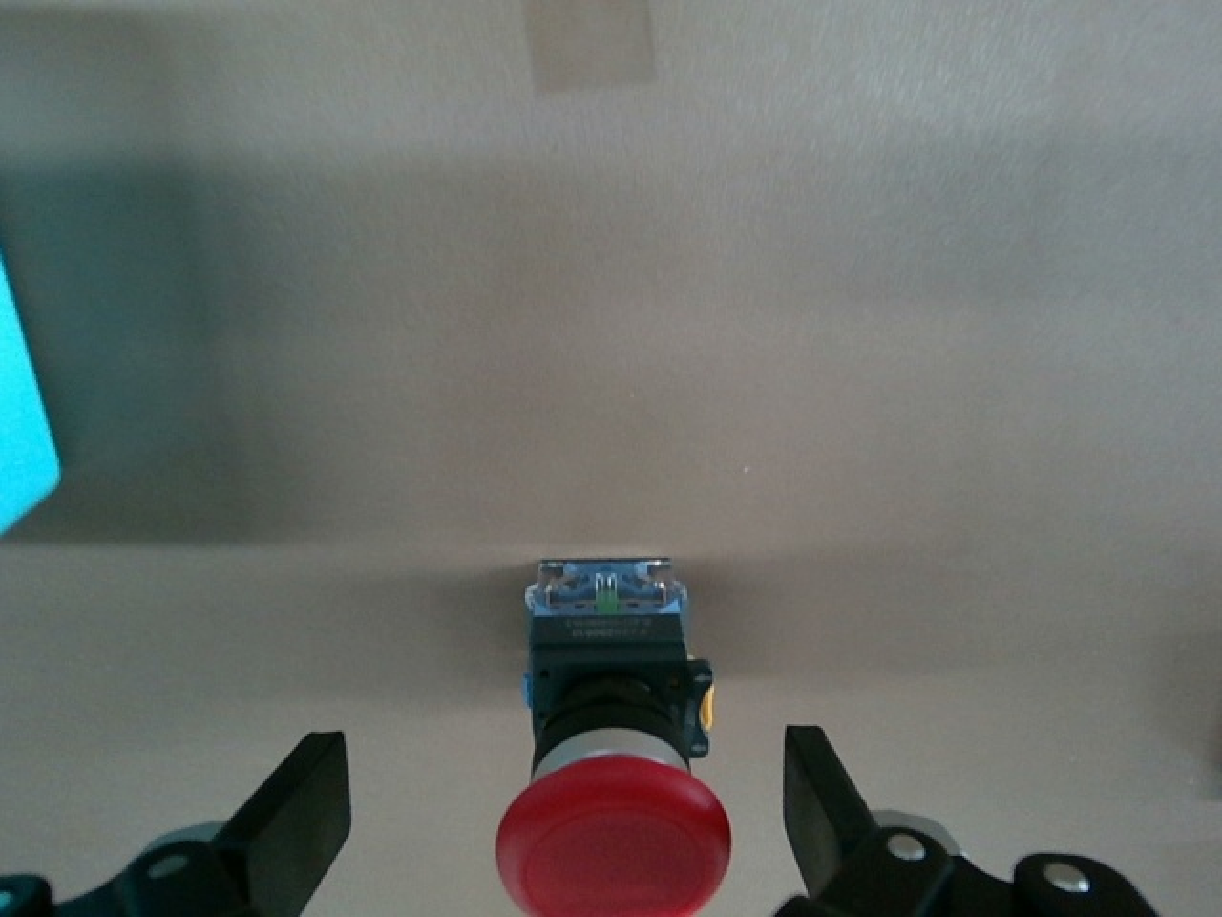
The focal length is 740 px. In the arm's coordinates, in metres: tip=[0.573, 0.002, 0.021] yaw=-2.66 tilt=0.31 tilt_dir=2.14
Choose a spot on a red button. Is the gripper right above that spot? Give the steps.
Red button: pixel (611, 833)
Spot straight below the gripper: (570, 746)
Offset right in the image ~ 0.008 m
Offset up in the image ~ 0.014 m (measured in the arm's xy plane; from this camera angle, the point appears below the landing spot)
Image right, in the arm's axes = (cos(yaw), sin(yaw)) = (cos(-2.66), sin(-2.66)) = (-0.886, -0.463)
Image up, in the arm's axes = (-sin(yaw), cos(yaw)) = (0.463, -0.886)
Move = offset right * image right + offset up * image up = 0.008 * (-0.886, -0.463) + 0.014 * (0.463, -0.886) = (-0.001, -0.016) m
Goal = tip + move = (0.573, 0.002) + (-0.001, -0.016) = (0.572, -0.014) m
Length of the move = sqrt((-0.001)**2 + (-0.016)**2) = 0.016 m
Lined up (within 0.02 m)? 0.016 < 0.02, so yes
